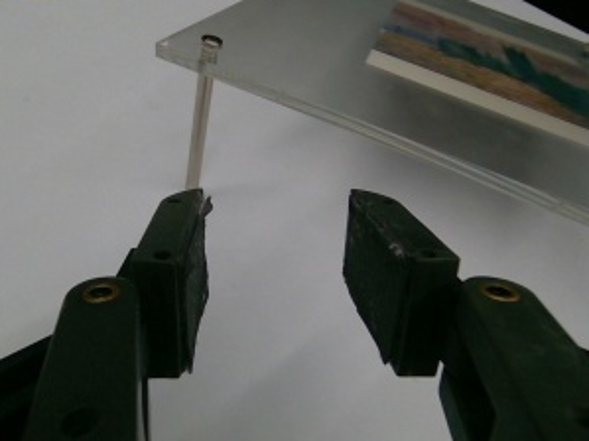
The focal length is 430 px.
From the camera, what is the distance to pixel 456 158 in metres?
0.141

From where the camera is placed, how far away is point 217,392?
0.143 meters

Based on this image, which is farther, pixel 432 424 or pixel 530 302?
pixel 432 424

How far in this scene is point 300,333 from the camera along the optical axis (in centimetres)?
16.5

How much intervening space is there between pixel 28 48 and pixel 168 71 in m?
0.082

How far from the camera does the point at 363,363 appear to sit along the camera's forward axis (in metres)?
0.164

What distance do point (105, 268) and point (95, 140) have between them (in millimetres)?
76

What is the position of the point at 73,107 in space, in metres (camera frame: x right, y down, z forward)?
(-0.116, -0.059, 0.213)

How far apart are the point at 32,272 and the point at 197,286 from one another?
0.098 metres

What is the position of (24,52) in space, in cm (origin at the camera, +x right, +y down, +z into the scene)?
(-15.6, -9.8, 23.2)

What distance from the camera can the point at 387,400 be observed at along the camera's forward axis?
157 millimetres

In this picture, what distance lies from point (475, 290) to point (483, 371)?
0.050 feet

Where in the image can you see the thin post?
(197,126)

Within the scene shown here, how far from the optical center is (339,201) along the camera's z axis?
0.711ft

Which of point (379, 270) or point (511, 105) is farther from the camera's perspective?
point (511, 105)

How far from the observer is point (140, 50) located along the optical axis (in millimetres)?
260

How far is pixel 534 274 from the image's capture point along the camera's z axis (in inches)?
8.58

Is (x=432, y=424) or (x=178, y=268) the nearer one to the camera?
(x=178, y=268)
